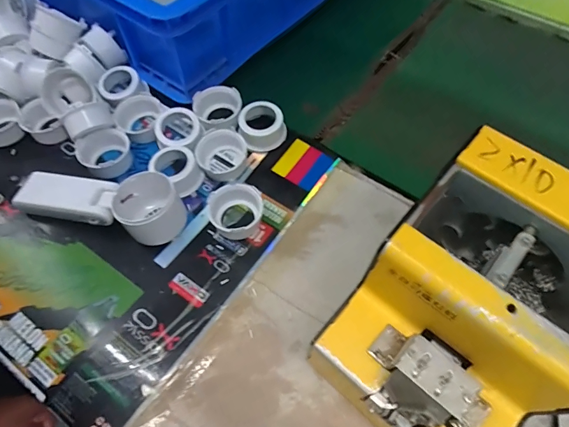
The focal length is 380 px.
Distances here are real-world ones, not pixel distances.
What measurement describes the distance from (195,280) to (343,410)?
170 mm

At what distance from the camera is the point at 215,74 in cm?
47.6

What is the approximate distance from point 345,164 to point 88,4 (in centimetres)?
35.3

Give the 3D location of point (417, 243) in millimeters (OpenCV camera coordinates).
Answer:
(75, 17, 216)

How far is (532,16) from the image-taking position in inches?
23.28

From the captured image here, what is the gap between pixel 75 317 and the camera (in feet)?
1.072

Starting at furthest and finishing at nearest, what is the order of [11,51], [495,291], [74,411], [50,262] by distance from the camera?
[11,51], [50,262], [74,411], [495,291]

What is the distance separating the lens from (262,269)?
0.362 m

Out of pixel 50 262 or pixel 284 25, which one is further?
pixel 284 25

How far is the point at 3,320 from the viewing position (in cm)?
32.4

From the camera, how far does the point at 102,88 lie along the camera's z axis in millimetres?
435

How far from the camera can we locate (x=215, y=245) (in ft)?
1.227

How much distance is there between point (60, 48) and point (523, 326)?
1.741ft

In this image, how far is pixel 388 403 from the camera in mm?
240

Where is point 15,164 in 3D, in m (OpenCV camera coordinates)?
(-0.302, -0.055, 0.419)

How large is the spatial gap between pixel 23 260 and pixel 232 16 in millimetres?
333

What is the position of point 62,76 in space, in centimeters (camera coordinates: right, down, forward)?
(-24.1, -14.8, 40.4)

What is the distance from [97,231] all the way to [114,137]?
11.8cm

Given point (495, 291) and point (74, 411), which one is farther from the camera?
point (74, 411)

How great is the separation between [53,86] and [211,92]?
0.170 meters

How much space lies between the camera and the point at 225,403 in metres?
0.303

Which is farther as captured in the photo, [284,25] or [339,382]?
[284,25]

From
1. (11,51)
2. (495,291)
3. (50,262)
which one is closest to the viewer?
(495,291)
